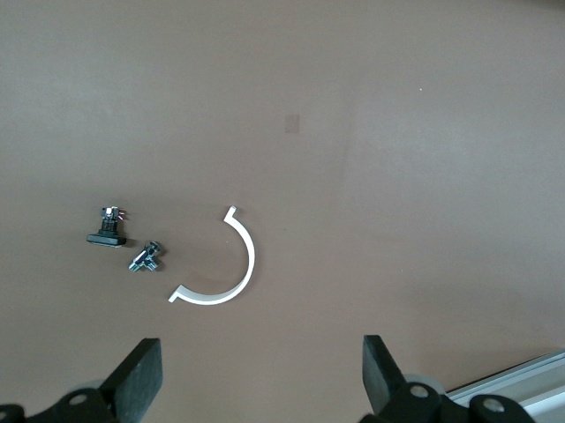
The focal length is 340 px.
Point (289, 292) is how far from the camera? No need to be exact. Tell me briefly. Looks like 60 cm.
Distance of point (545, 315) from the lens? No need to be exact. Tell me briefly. Depth: 61 cm.
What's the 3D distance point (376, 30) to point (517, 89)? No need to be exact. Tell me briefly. 25 cm
